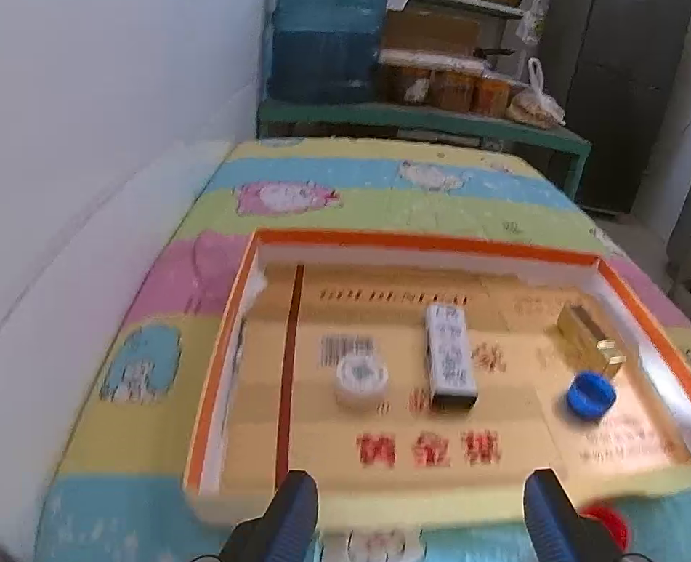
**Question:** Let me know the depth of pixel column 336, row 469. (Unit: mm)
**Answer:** 202 mm

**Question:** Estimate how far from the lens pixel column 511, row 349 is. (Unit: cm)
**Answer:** 27.8 cm

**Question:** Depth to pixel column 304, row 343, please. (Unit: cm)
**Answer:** 27.1 cm

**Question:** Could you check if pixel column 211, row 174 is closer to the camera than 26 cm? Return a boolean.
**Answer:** false

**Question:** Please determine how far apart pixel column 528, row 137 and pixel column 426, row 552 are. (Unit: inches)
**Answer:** 40.6 in

